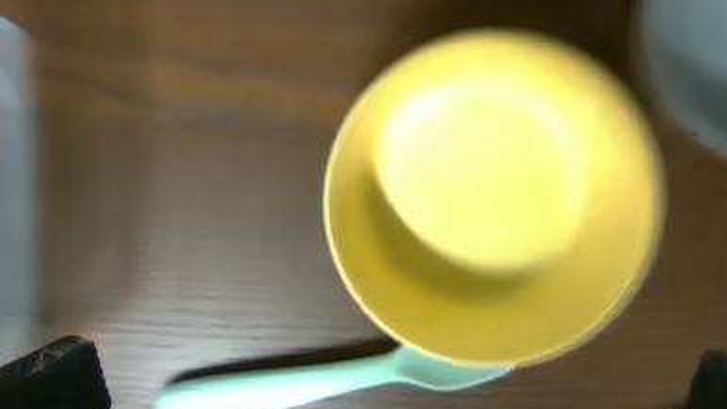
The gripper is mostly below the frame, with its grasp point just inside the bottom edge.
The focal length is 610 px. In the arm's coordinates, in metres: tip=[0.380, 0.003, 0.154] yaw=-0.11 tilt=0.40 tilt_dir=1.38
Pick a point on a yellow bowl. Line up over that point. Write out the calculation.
Yellow bowl: at (494, 181)
Spot straight below the gripper: (375, 251)
Error right in the picture ~ 0.049 m
Error up in the picture ~ 0.027 m
Picture right, in the arm's axes = (cos(yaw), sin(yaw)) = (cos(-0.11), sin(-0.11)) = (0.994, -0.110)
Picture up, in the arm's axes = (-sin(yaw), cos(yaw)) = (0.110, 0.994)
Move = error right * picture right + error up * picture up = 0.049 * (0.994, -0.110) + 0.027 * (0.110, 0.994) = (0.052, 0.021) m
New position = tip + move = (0.380, 0.003) + (0.052, 0.021) = (0.432, 0.024) m
Length of the move = sqrt(0.052**2 + 0.021**2) = 0.056 m
Lined up before the move (within 0.02 m)? 0.056 >= 0.02, so no
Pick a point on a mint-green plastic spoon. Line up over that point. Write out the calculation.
Mint-green plastic spoon: at (206, 402)
Spot straight below the gripper: (375, 251)
Error right in the picture ~ -0.071 m
Error up in the picture ~ -0.066 m
Picture right, in the arm's axes = (cos(yaw), sin(yaw)) = (cos(-0.11), sin(-0.11)) = (0.994, -0.110)
Picture up, in the arm's axes = (-sin(yaw), cos(yaw)) = (0.110, 0.994)
Move = error right * picture right + error up * picture up = -0.071 * (0.994, -0.110) + (-0.066) * (0.110, 0.994) = (-0.078, -0.058) m
New position = tip + move = (0.380, 0.003) + (-0.078, -0.058) = (0.302, -0.055) m
Length of the move = sqrt((-0.078)**2 + (-0.058)**2) = 0.097 m
Lined up before the move (within 0.02 m)? 0.097 >= 0.02, so no
